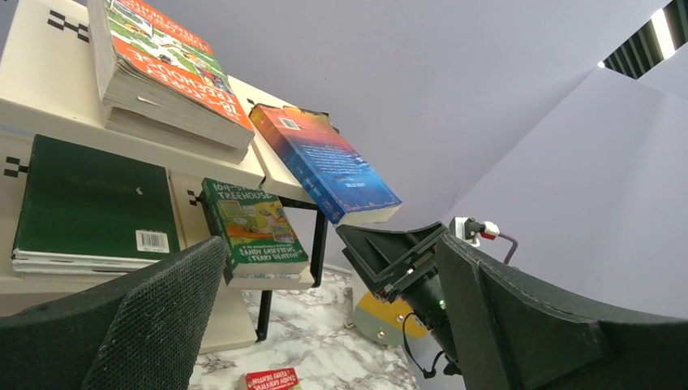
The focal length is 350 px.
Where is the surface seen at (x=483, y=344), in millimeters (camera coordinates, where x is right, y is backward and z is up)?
(40, -102, -42)

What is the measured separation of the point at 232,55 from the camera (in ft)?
2.103

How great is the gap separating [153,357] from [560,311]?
9.9 centimetres

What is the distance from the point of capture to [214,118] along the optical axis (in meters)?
0.319

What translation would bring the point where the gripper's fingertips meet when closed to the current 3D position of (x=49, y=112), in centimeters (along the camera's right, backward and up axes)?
(-21.5, -11.0, 8.3)

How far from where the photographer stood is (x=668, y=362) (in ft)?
0.159

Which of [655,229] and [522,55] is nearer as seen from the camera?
[655,229]

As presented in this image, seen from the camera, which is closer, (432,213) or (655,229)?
(655,229)

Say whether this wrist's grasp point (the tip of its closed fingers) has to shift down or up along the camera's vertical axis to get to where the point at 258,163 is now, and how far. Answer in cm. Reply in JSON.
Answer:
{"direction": "up", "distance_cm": 6.1}

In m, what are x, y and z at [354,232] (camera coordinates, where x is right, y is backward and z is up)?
(0.008, -0.409, -0.038)

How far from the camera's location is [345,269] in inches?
46.42

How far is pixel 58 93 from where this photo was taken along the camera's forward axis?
28.0cm

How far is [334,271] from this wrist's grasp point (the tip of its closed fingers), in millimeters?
1014

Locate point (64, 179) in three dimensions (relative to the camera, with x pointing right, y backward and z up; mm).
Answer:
(-326, -401, 24)

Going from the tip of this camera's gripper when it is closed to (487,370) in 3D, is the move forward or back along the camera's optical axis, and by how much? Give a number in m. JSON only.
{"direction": "back", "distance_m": 0.050}

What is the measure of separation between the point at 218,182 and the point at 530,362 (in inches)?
23.58

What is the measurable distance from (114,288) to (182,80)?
275 mm

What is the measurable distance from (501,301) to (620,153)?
3.146 feet

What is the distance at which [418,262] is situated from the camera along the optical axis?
408 millimetres

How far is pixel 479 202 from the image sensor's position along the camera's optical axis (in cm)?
109.0

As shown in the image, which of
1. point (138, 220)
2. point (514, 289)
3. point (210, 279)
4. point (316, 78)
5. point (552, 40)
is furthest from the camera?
point (552, 40)

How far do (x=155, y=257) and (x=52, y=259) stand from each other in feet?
0.301

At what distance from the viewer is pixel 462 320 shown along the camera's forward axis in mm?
120

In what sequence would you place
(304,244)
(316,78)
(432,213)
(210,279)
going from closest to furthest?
(210,279) < (316,78) < (304,244) < (432,213)

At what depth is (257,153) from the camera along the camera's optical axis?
1.445 feet

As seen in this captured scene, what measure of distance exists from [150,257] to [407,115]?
651 mm

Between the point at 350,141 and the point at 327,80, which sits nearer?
the point at 327,80
